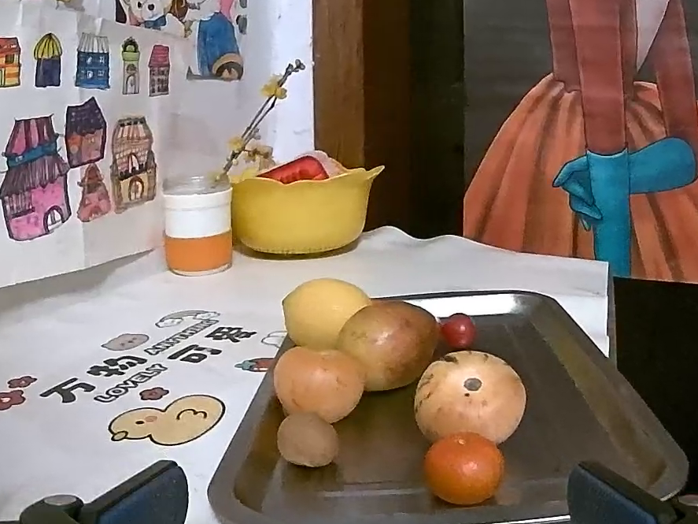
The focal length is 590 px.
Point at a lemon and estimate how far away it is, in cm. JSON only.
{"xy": [320, 305], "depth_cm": 38.0}
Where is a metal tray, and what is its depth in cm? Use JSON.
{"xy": [582, 412], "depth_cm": 30.3}
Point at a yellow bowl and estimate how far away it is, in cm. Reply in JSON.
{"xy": [307, 216], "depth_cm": 67.8}
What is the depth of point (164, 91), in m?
0.624
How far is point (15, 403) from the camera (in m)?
0.328
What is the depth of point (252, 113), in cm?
80.7
